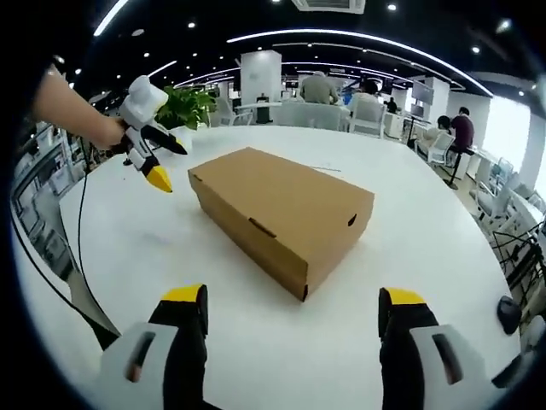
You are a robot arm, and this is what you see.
How much distance separates the camera from pixel (272, 243)?
A. 17.6 cm
B. 31.6 cm
C. 9.8 cm
A

Let me know whether pixel (220, 168) is farther from the camera than 57 cm.
A. Yes
B. No
B

How far are pixel (310, 252) and the green plant near (184, 107) from each other?
A. 36.8 cm
B. 77.9 cm
C. 17.4 cm
D. 8.2 cm
B

